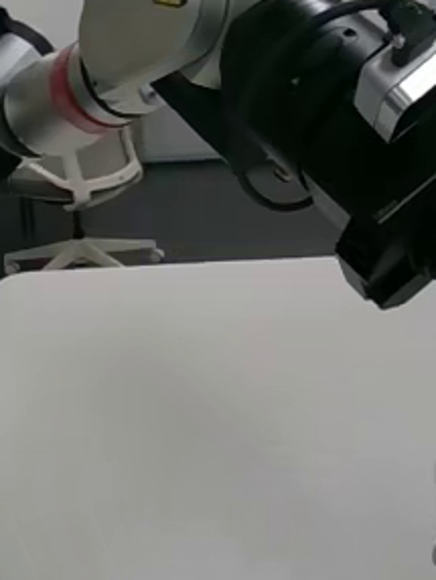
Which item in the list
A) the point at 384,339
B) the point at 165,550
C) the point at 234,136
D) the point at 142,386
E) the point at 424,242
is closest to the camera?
the point at 424,242

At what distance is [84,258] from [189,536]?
2.852 metres

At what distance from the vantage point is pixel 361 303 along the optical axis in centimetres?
109.1

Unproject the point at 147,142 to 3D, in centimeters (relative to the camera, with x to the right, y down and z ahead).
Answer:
(-46.7, -97.5, 523.0)

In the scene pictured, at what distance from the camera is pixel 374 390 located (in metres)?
0.857

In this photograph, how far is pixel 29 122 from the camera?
540 mm

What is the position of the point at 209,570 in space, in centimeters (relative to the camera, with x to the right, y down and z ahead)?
(-0.6, 20.8, 60.5)

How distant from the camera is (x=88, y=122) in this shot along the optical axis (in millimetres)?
519

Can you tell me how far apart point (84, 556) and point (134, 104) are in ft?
1.155

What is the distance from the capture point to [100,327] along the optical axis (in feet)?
3.479

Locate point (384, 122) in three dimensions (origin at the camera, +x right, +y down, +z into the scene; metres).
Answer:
(0.064, -0.064, 0.302)

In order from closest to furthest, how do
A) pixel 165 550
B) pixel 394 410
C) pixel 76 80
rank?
pixel 76 80 < pixel 165 550 < pixel 394 410

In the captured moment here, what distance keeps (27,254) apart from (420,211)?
3243mm

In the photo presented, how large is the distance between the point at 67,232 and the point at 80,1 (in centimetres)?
173.7

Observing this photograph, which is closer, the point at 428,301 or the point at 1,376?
the point at 1,376

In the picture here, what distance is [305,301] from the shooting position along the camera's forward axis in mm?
1110

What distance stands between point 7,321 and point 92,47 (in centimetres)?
70.0

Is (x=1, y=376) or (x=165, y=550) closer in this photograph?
(x=165, y=550)

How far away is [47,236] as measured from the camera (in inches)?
153.99

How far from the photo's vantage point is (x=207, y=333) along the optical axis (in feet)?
3.370

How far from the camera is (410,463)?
2.384ft

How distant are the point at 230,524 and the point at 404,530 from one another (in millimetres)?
139
